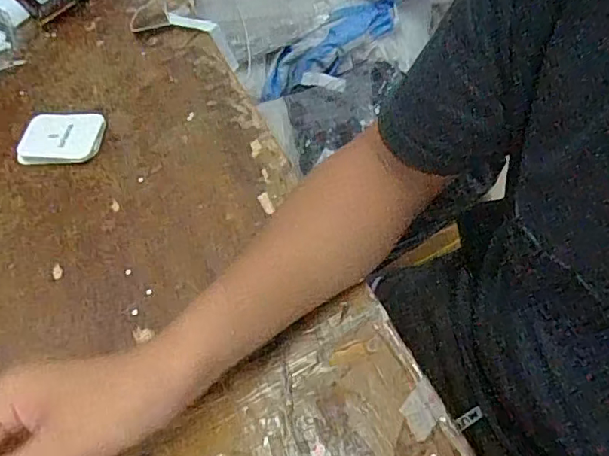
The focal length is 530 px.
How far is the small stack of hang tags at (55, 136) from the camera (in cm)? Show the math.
Edge pixels: (19, 141), (103, 139)
Physical span ≈ 7.9 cm
Apparent span = √((103 − 19)² + (141 − 139)²) = 84 px
Depth = focal length × physical span / apparent span = 530 × 7.9 / 84 = 49.8 cm
